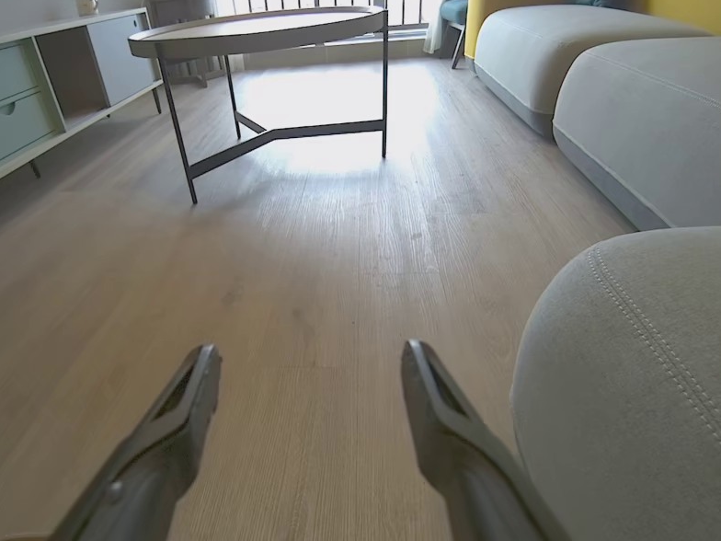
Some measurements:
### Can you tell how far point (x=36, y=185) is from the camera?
160.0 centimetres.

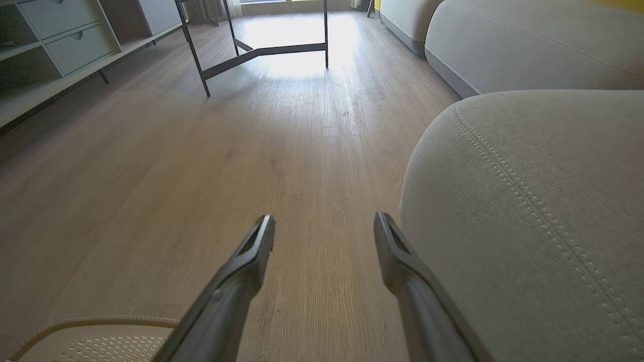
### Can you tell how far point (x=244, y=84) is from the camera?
130.9 centimetres.

